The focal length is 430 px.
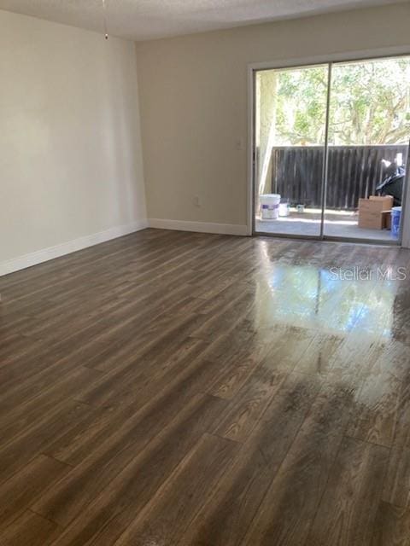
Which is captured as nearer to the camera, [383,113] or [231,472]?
[231,472]

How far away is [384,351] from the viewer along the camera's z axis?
2.67m

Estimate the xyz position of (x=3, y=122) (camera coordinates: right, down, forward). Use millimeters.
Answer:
(-2009, -1506, 4273)

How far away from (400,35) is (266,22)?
1485mm

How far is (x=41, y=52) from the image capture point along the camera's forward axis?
15.0 ft

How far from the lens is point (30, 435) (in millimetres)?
1981

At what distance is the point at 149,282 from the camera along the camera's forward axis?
13.4 ft

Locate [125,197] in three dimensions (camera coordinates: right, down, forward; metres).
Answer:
(-1.14, -1.08, 6.09)

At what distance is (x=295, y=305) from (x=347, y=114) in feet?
10.9

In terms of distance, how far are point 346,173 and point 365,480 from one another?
5053mm

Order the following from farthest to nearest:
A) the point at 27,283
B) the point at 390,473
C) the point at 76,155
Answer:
the point at 76,155, the point at 27,283, the point at 390,473

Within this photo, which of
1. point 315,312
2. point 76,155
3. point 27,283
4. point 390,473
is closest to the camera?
point 390,473

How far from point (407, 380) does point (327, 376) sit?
16.9 inches

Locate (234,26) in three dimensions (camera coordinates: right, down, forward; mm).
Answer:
(355, -2968, 5152)

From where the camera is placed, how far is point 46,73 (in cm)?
467

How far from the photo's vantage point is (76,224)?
5.34m

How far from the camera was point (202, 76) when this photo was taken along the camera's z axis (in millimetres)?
5582

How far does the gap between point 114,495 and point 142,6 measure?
168 inches

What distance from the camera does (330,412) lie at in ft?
6.85

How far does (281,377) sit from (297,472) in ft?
2.36

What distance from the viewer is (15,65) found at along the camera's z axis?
4.32 m

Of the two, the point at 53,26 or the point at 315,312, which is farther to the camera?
the point at 53,26

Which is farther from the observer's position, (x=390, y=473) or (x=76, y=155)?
(x=76, y=155)
